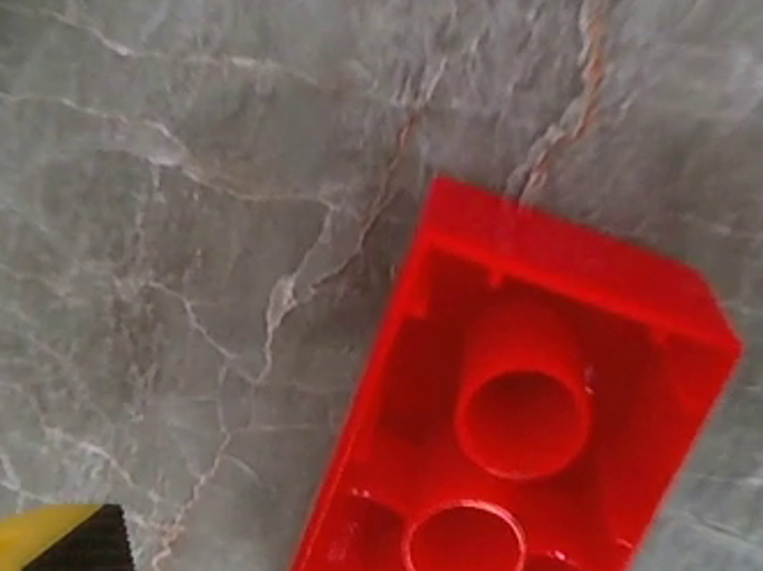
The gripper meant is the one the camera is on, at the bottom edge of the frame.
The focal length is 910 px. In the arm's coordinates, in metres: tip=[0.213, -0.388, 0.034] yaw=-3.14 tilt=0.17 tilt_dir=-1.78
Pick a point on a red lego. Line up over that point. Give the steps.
Red lego: at (494, 521)
Spot straight below the gripper: (505, 546)
Offset right in the picture ≈ -0.001 m
Offset up in the picture ≈ 0.002 m
Picture right, in the arm's axes = (cos(yaw), sin(yaw)) = (cos(-3.14), sin(-3.14)) = (-1.000, -0.002)
Picture up, in the arm's axes = (-sin(yaw), cos(yaw)) = (0.002, -1.000)
Move = offset right · picture right + offset up · picture up = -0.001 · (-1.000, -0.002) + 0.002 · (0.002, -1.000) = (0.001, -0.002) m
Target = tip + move = (0.213, -0.388) + (0.001, -0.002) = (0.214, -0.390) m
Length of the move = √(0.001² + (-0.002)²) = 0.002 m
Lined up to begin with (within 0.02 m)? 0.002 < 0.02, so yes
